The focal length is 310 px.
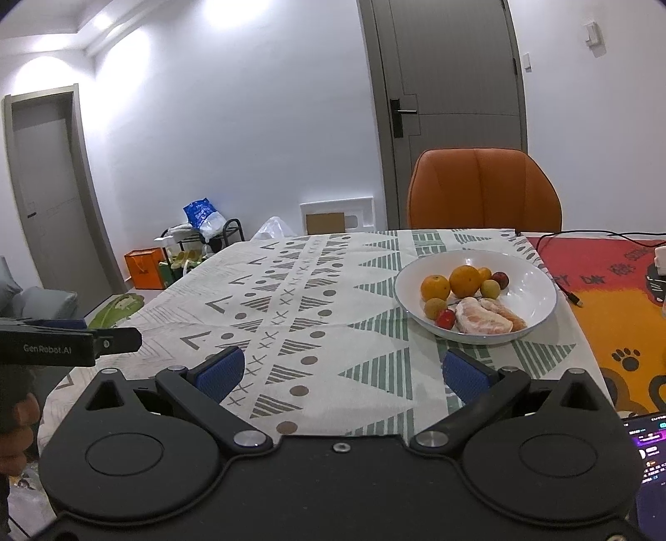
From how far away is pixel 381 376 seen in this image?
0.296 metres

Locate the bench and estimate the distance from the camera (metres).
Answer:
[291, 333], 0.386 metres

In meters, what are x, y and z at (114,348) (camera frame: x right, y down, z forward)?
(-0.166, 0.054, 0.177)

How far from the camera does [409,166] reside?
5.610ft

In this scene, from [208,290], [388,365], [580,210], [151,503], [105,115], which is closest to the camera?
[151,503]

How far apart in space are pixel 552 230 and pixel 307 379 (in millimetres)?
815

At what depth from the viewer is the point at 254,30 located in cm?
146.4

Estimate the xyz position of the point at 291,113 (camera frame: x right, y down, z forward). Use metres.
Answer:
(-0.308, -0.982, 1.696)

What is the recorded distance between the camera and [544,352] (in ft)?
0.912

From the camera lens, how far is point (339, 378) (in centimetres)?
30.1

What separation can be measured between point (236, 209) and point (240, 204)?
5.1 cm

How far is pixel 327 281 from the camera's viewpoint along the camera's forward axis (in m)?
0.484

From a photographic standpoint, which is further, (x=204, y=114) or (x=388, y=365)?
(x=204, y=114)

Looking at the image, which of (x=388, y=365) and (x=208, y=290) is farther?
(x=208, y=290)

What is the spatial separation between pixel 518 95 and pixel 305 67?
126.9 centimetres

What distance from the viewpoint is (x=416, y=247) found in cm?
55.8

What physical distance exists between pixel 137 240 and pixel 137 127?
3.337 ft

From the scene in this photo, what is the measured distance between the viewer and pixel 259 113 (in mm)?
1727
